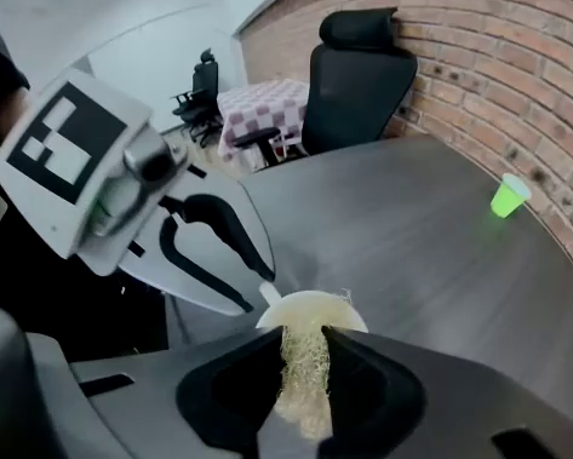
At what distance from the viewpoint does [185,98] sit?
2590 mm

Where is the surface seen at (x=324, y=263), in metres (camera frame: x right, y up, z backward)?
(0.056, -0.051, -0.270)

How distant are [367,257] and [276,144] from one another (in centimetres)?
95.9

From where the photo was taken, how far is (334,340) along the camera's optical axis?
8.0 cm

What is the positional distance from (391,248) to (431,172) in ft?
0.94

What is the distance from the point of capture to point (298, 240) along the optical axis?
11.93 inches

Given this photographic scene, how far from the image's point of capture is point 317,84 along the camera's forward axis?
75.0 cm

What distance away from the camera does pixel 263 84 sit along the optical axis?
1336mm

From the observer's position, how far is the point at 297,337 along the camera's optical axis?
9.2 cm

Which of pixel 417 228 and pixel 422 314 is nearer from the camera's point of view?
pixel 422 314

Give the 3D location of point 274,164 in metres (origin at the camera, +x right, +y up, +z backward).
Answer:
(-0.072, 0.374, -1.024)

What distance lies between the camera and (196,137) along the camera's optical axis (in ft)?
8.59

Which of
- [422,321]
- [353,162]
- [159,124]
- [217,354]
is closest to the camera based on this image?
[217,354]

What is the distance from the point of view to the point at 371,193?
35.2cm

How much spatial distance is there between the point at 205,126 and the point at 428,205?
3.31 m

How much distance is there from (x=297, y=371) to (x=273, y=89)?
1.49 metres

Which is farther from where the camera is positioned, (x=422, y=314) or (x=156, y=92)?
(x=156, y=92)
